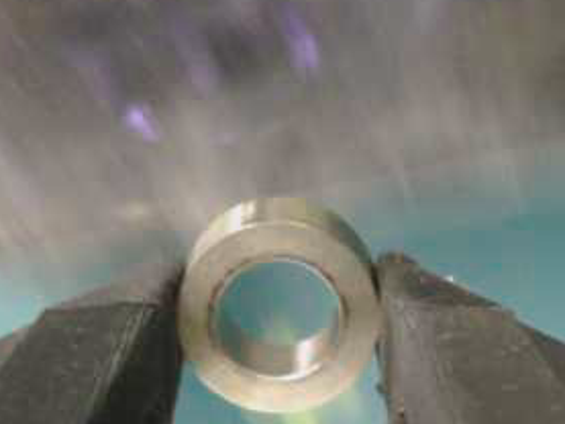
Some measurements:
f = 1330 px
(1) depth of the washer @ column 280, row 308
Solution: 24.8 centimeters
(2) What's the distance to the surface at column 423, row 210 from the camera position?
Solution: 21.9 centimeters
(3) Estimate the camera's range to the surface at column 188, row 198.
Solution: 22.0 centimeters
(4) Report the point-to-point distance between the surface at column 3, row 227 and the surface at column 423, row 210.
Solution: 7.0 centimeters
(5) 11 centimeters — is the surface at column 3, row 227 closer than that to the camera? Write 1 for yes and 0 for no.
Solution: 0
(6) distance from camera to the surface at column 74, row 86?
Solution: 21.8 centimeters
